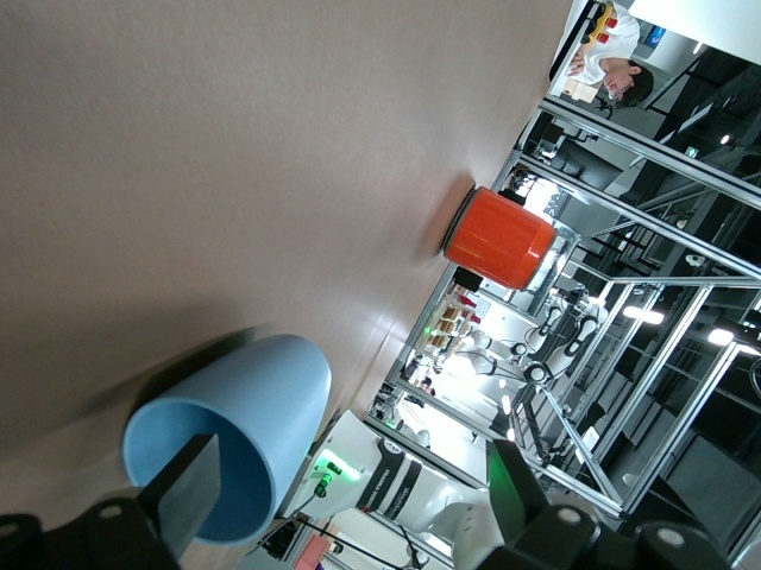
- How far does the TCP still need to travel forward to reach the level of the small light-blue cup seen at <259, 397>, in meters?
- 0.05m
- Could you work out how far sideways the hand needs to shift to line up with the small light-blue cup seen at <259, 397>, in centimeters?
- 5cm left
